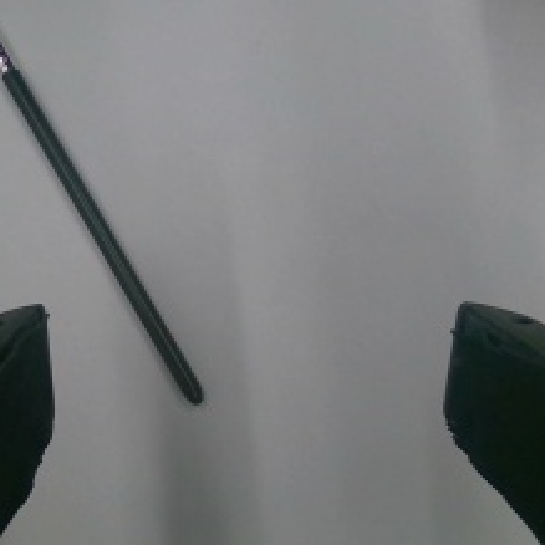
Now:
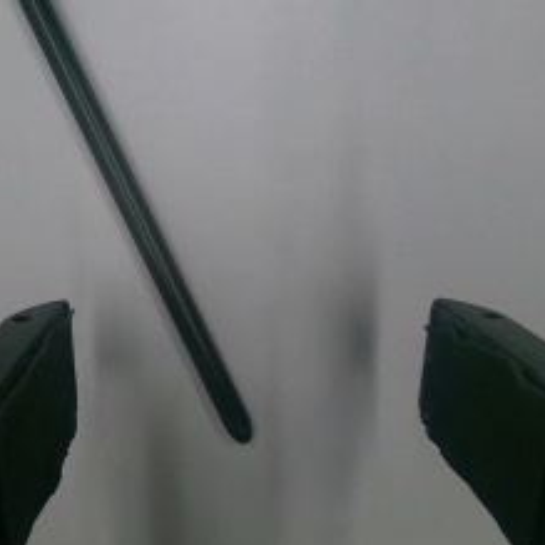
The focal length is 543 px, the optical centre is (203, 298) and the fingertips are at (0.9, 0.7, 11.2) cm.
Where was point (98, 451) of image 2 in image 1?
[77, 454]
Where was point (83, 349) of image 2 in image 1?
[59, 354]
